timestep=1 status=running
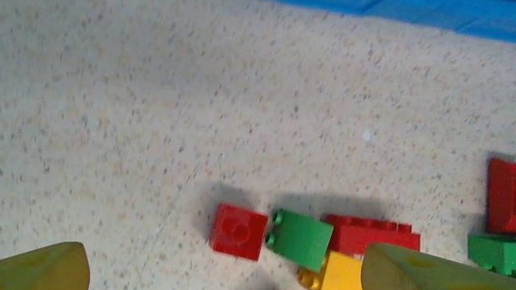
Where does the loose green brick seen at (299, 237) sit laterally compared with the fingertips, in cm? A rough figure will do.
Right 5 cm
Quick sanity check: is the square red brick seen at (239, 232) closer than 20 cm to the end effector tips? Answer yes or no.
Yes
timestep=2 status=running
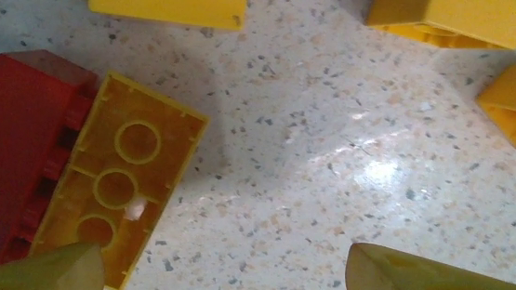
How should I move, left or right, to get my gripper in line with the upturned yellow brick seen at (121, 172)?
Left
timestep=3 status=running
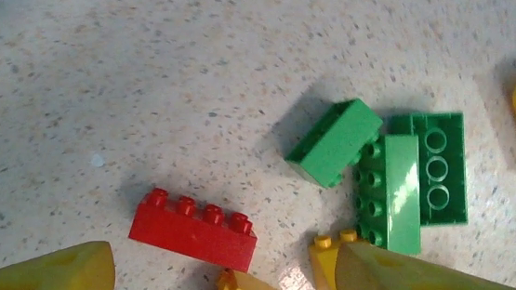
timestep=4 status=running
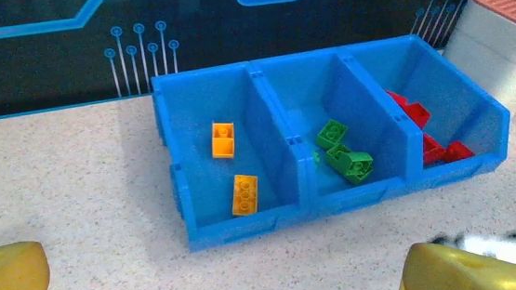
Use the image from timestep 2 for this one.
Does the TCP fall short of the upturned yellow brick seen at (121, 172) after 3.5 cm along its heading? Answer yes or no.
No
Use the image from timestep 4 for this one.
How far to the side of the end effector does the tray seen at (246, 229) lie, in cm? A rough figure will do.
Right 3 cm
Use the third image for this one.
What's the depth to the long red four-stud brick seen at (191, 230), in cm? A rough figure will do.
18 cm
